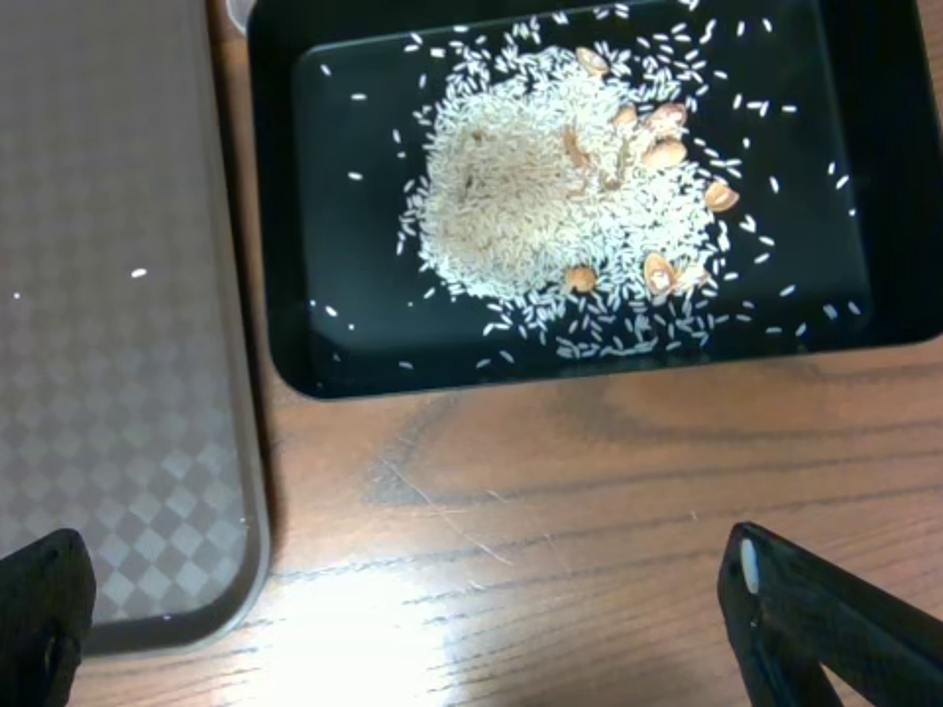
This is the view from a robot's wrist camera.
Input: how far in front of the tool tip is the black tray at x=873, y=264, along the approach
A rough figure will do. Say it as you would aloud.
Output: Twenty centimetres
Input: Does the black tray at x=873, y=264 appear on the right-hand side relative to the gripper? (yes/no)
Output: Yes
